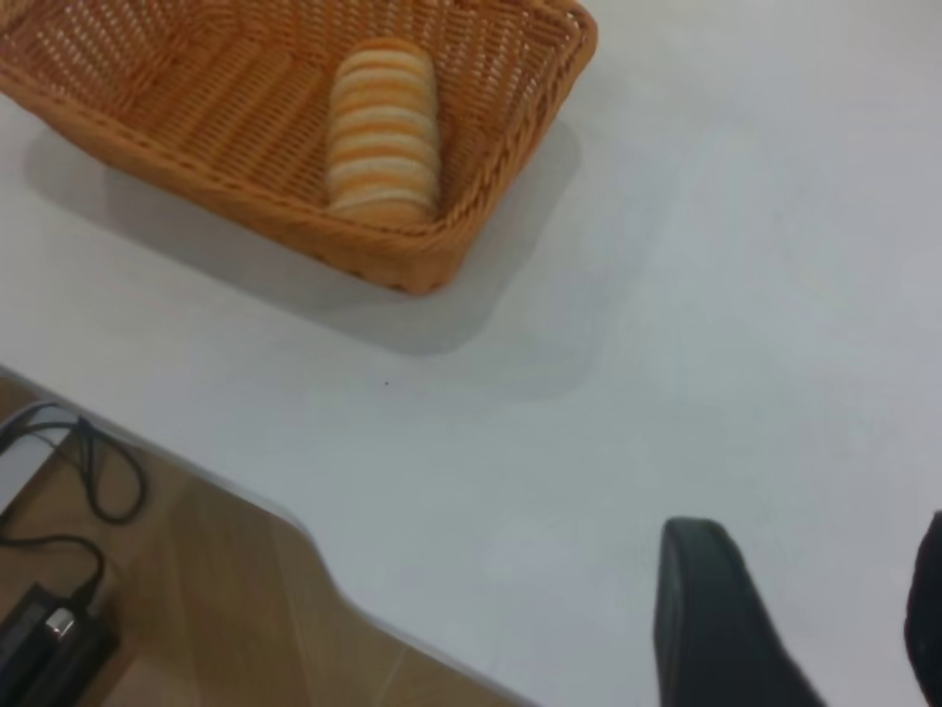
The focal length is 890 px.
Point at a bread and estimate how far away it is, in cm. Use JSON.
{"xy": [383, 131], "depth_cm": 48.4}
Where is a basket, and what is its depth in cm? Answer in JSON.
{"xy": [427, 251], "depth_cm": 40.4}
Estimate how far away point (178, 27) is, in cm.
57.1
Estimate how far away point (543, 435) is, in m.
0.458
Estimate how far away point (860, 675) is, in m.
0.407
